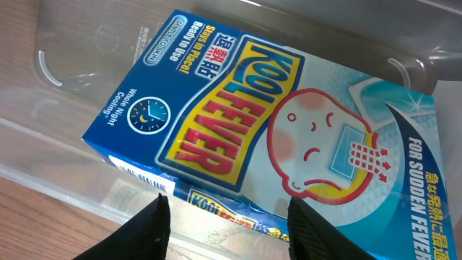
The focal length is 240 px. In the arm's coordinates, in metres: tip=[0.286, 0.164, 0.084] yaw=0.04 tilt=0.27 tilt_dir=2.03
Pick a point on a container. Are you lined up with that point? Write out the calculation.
Container: pixel (74, 42)
Spot straight below the gripper: (232, 195)
Error right in the image ≈ -0.137 m
Error up in the image ≈ 0.087 m
Image right, in the arm's axes = (cos(yaw), sin(yaw)) = (cos(0.04), sin(0.04)) = (0.999, 0.040)
Image up, in the arm's axes = (-sin(yaw), cos(yaw)) = (-0.040, 0.999)
Move = error right × image right + error up × image up = -0.137 × (0.999, 0.040) + 0.087 × (-0.040, 0.999) = (-0.140, 0.081) m
New position = tip + move = (0.286, 0.164) + (-0.140, 0.081) = (0.146, 0.245) m
Length of the move = √((-0.140)² + 0.081²) = 0.162 m
Lined up (within 0.02 m)? 0.162 ≥ 0.02, so no
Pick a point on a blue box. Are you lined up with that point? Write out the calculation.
Blue box: pixel (247, 125)
Spot straight below the gripper: (232, 195)
Error right in the image ≈ 0.005 m
Error up in the image ≈ 0.031 m
Image right, in the arm's axes = (cos(yaw), sin(yaw)) = (cos(0.04), sin(0.04)) = (0.999, 0.040)
Image up, in the arm's axes = (-sin(yaw), cos(yaw)) = (-0.040, 0.999)
Move = error right × image right + error up × image up = 0.005 × (0.999, 0.040) + 0.031 × (-0.040, 0.999) = (0.004, 0.031) m
New position = tip + move = (0.286, 0.164) + (0.004, 0.031) = (0.290, 0.195) m
Length of the move = √(0.004² + 0.031²) = 0.031 m
Lined up (within 0.02 m)? 0.031 ≥ 0.02, so no
